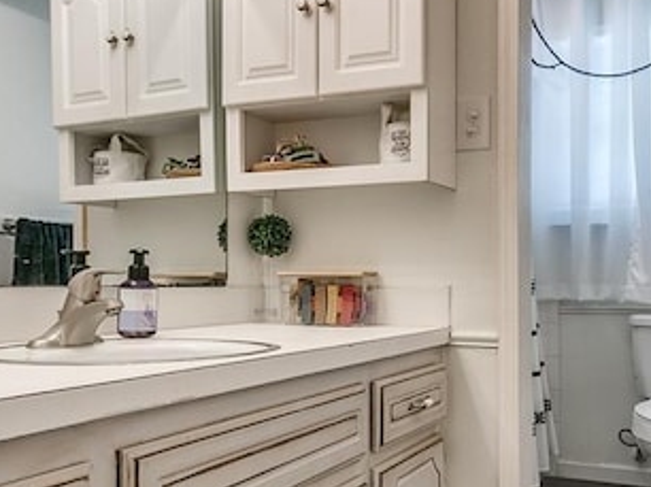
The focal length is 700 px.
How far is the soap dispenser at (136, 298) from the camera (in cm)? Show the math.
Opposite edges: (137, 248), (136, 338)
Actual size ≈ 18.4 cm
Size in the image = √((137 - 136)² + (338 - 248)²) = 90 px
Distance = focal length · actual size / size in the image = 700 · 18.4 / 90 = 143.1 cm
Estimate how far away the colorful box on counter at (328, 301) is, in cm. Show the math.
Opposite edges: (280, 286), (379, 286)
Actual size ≈ 26.3 cm
Size in the image = 379 - 280 = 99 px
Distance = focal length · actual size / size in the image = 700 · 26.3 / 99 = 186.0 cm
